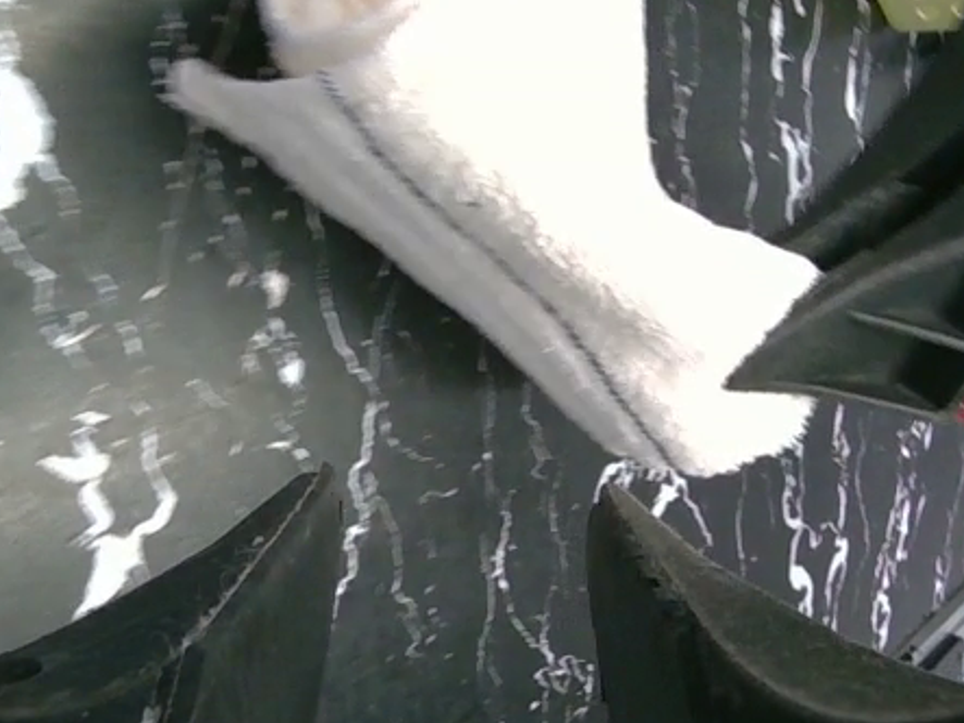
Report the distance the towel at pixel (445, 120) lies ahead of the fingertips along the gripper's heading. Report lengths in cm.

around 6.3 cm

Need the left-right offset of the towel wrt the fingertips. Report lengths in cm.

0.3 cm to the left

